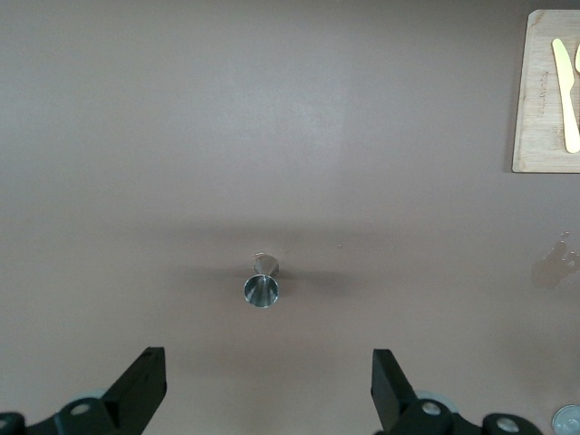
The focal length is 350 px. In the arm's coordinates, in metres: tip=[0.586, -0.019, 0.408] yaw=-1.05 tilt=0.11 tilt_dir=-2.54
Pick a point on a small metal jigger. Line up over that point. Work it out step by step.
Small metal jigger: pixel (263, 286)
Where the gripper would land: (284, 209)
Offset right in the picture ≈ -0.030 m
Offset up in the picture ≈ -0.088 m
Picture right, in the arm's axes = (cos(yaw), sin(yaw)) = (cos(-1.05), sin(-1.05)) = (0.498, -0.867)
Picture up, in the arm's axes = (-sin(yaw), cos(yaw)) = (0.867, 0.498)
Move = offset right × picture right + offset up × picture up = -0.030 × (0.498, -0.867) + (-0.088) × (0.867, 0.498) = (-0.091, -0.018) m
New position = tip + move = (0.586, -0.019) + (-0.091, -0.018) = (0.495, -0.037) m
Distance to move = √((-0.091)² + (-0.018)²) = 0.093 m
Lined up before the move (within 0.02 m)? 0.093 ≥ 0.02, so no
